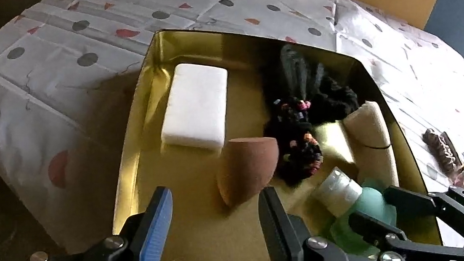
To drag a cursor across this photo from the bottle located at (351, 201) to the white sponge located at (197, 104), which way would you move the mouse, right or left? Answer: left
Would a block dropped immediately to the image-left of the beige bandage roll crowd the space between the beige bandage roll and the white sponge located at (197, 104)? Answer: yes
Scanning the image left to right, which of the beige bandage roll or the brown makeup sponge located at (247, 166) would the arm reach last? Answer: the beige bandage roll
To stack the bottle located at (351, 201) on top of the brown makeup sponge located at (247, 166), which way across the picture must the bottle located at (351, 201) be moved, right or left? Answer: left
